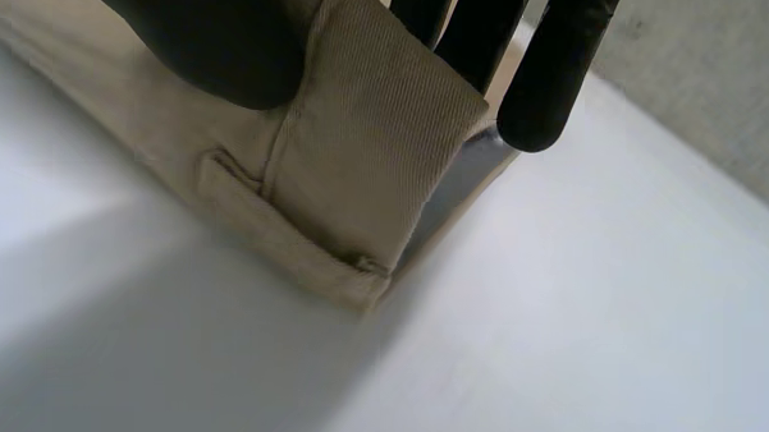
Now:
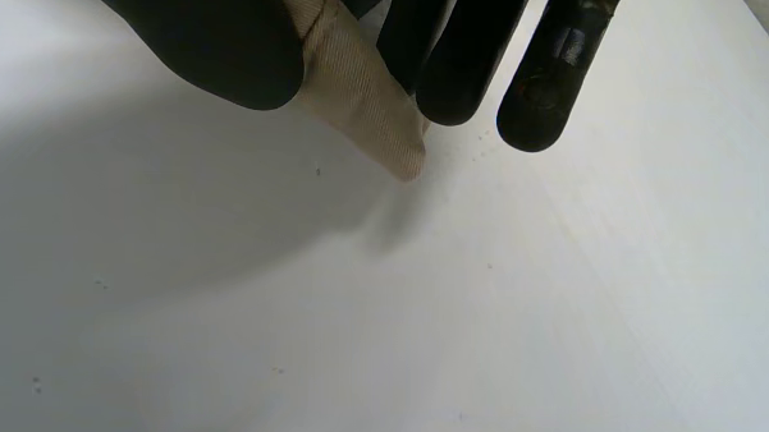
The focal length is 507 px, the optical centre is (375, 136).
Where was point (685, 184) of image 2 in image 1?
[667, 323]
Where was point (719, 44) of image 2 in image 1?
[618, 140]
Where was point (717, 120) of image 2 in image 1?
[655, 226]
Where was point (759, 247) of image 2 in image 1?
[763, 363]
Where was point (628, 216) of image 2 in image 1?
[638, 405]
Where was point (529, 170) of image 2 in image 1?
[514, 405]
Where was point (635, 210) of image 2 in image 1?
[640, 390]
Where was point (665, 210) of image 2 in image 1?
[666, 370]
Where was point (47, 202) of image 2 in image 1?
out of view
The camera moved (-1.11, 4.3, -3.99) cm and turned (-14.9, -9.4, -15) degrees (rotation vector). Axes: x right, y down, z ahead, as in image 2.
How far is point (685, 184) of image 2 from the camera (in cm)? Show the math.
Match in image 1: (667, 323)
Lens distortion: small
Without the rotation = (667, 323) rotated by (14.9, 9.4, 15) degrees = (714, 276)
Shift in y = 276 − 184 = 92 px
Pixels from centre = 276 − 136 = 140 px
Depth = (focal length × move down − pixels from centre × move ahead) / shift = (507 × 4.3 − 140 × (-3.99)) / 92 = (2180.1 − (-558.6)) / 92 = 2738.7 / 92 = 29.8 cm
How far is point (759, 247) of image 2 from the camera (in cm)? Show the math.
Match in image 1: (763, 363)
Lens distortion: small
Without the rotation = (763, 363) rotated by (14.9, 9.4, 15) degrees = (798, 341)
Shift in y = 341 − 247 = 94 px
Pixels from centre = 341 − 136 = 205 px
Depth = (focal length × move down − pixels from centre × move ahead) / shift = (507 × 4.3 − 205 × (-3.99)) / 94 = (2180.1 − (-817.95)) / 94 = 2998.05 / 94 = 31.9 cm
